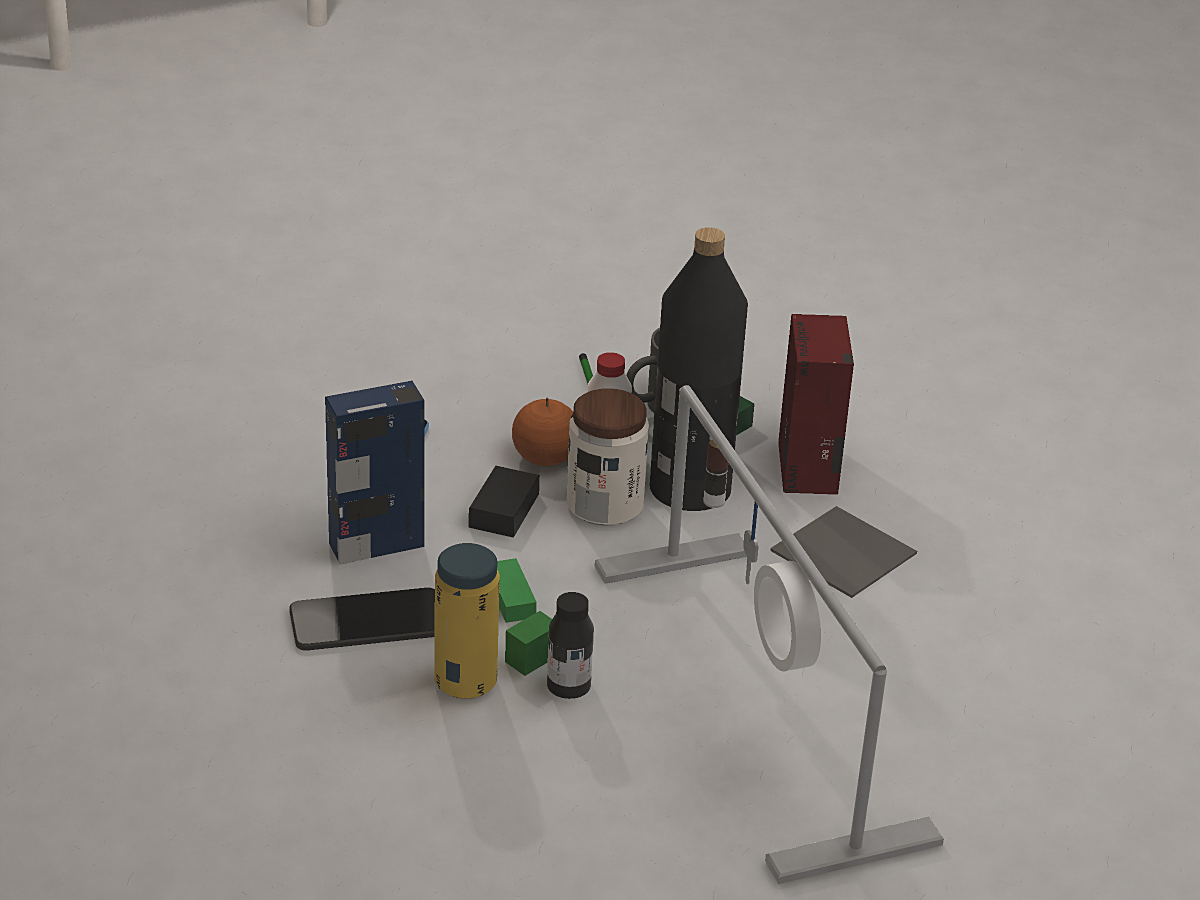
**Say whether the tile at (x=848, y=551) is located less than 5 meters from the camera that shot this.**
yes

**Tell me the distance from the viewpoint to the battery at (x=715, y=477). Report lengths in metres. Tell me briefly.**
Its depth is about 2.32 meters.

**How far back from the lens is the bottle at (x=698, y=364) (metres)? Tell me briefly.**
Roughly 2.45 meters from the viewpoint.

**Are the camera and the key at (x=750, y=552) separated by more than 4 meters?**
no

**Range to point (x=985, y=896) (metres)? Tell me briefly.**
The camera is 2.11 meters from point (x=985, y=896).

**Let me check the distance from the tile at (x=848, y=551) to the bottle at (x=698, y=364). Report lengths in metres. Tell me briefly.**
My estimate is 0.25 meters.

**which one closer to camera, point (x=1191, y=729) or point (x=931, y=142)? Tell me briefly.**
The nearer one is point (x=1191, y=729).

